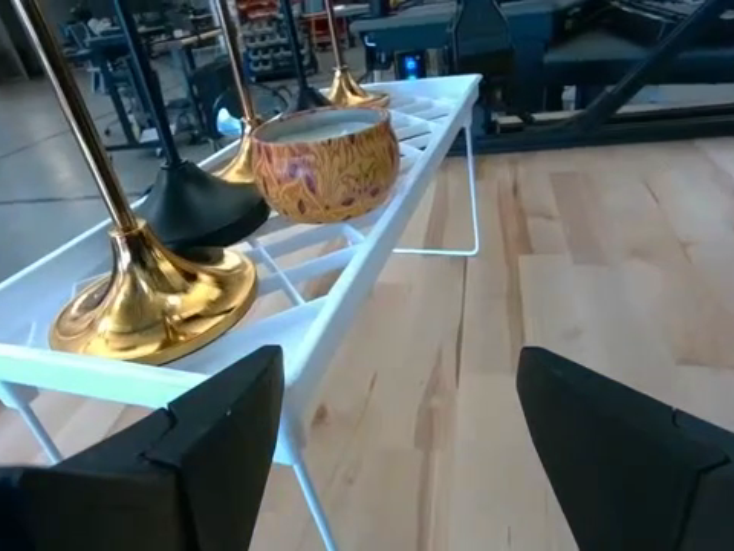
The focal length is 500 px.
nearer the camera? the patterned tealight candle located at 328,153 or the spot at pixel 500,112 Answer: the patterned tealight candle located at 328,153
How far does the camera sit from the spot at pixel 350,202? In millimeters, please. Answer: about 191 mm
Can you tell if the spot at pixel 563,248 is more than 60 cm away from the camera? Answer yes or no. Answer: no
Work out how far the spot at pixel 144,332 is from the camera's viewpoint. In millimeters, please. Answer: about 139 mm
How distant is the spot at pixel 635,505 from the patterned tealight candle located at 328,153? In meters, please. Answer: about 0.146 m
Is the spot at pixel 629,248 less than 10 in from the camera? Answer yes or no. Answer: no
